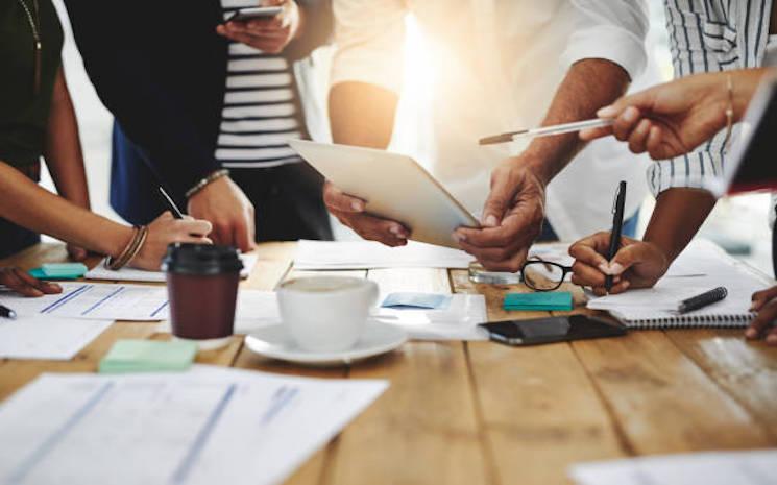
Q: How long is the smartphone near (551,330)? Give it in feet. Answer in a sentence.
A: The longest side of the smartphone near (551,330) is approximately 0.5 ft.
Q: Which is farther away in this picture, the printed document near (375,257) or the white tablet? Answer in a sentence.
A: For the printed document near (375,257) versus the white tablet, the deeper object is the printed document.
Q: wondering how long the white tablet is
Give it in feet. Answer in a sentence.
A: In the real world, the longest dimension of the white tablet is about 0.8 ft.
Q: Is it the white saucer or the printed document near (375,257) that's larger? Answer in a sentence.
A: Size-wise, of the white saucer and the printed document near (375,257), the bigger one is the printed document.
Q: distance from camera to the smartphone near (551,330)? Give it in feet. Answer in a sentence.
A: The z-distance from the camera to the smartphone near (551,330) is 4.1 ft.
